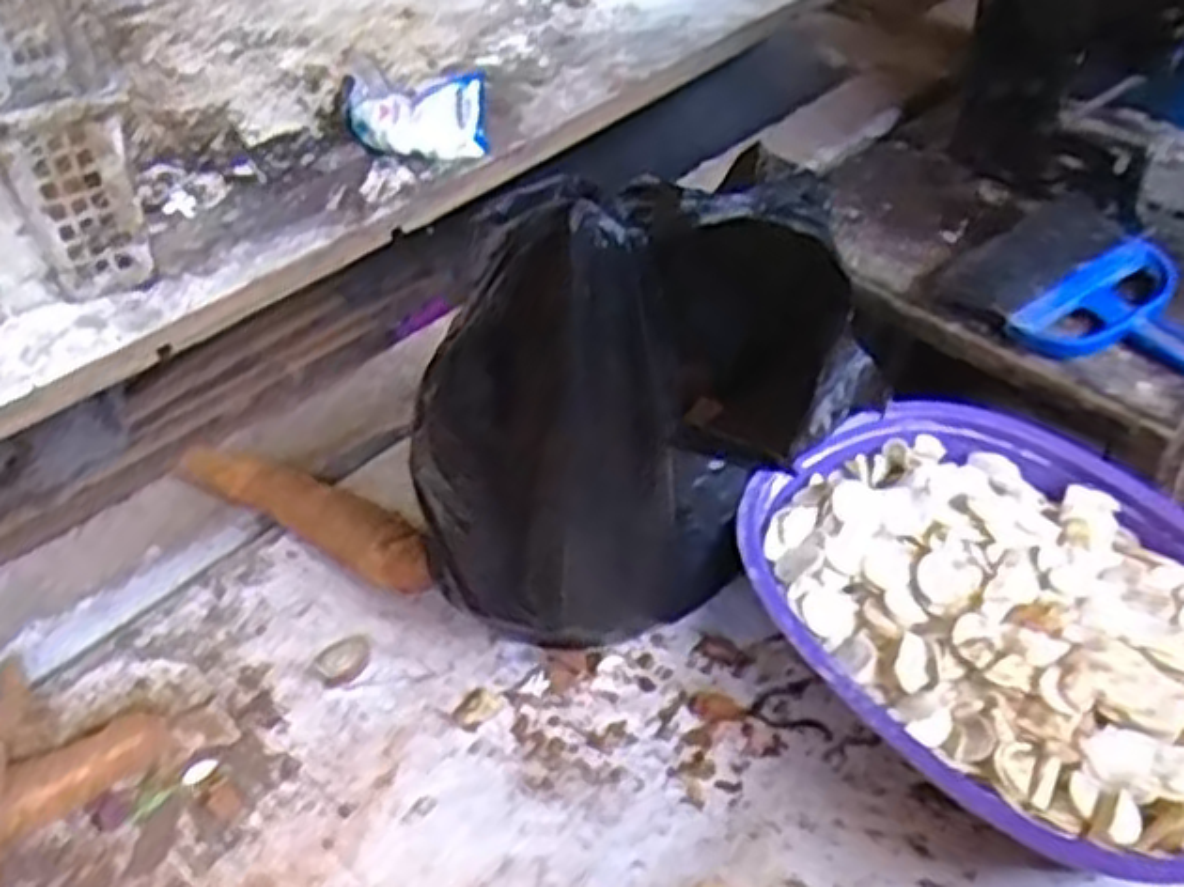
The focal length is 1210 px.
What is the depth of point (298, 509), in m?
0.740
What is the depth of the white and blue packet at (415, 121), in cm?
103.6
